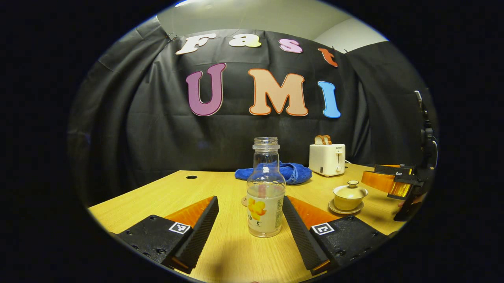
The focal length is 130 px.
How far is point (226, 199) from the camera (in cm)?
33.2
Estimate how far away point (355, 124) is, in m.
0.669
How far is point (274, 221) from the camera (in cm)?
15.7
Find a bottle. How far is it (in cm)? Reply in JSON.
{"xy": [265, 192], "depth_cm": 15.5}
